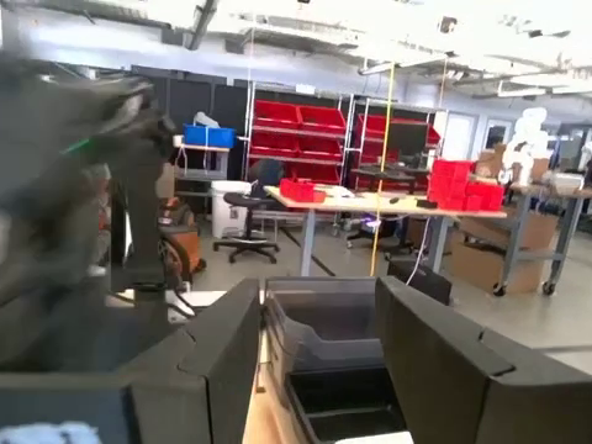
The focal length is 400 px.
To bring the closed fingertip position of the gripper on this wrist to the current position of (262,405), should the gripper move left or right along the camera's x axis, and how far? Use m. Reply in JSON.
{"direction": "left", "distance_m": 0.052}

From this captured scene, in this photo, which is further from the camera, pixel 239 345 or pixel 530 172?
pixel 530 172

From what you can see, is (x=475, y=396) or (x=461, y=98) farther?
(x=461, y=98)

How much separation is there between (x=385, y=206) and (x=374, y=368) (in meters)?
2.190

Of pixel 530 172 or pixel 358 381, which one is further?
pixel 530 172

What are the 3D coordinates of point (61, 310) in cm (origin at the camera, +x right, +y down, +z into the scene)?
(-13.1, 4.9, 21.4)

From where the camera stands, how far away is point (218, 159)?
359.4 centimetres

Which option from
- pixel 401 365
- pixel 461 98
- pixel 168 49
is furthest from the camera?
pixel 461 98

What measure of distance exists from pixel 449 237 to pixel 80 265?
374.2cm

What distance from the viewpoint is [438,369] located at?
73 mm

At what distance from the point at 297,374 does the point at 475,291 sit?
3173mm

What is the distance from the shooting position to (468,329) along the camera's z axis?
7.4 centimetres

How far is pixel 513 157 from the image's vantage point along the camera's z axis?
2989 millimetres

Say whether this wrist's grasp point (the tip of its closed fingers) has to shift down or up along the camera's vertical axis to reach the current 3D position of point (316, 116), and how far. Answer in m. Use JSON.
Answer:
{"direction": "up", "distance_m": 1.007}

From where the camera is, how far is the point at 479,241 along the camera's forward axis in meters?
3.453

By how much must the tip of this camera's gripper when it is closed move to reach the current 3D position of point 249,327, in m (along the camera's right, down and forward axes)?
(-0.015, 0.004, -0.025)

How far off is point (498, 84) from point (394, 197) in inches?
130.90

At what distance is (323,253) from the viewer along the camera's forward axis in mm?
3537

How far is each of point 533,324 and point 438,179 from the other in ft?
3.883

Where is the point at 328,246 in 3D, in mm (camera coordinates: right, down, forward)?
(306, 228, 3788)

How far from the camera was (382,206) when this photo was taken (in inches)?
101.59

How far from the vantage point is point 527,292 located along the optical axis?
3.346m

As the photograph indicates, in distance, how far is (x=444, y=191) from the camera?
9.015 ft

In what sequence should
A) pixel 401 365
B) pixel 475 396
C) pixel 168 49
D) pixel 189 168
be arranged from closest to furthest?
pixel 475 396 → pixel 401 365 → pixel 189 168 → pixel 168 49

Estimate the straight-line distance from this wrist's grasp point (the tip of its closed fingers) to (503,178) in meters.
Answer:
3.315

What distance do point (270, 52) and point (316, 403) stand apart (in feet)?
15.704

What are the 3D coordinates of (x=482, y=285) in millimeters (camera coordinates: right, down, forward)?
(1541, 525, 3338)
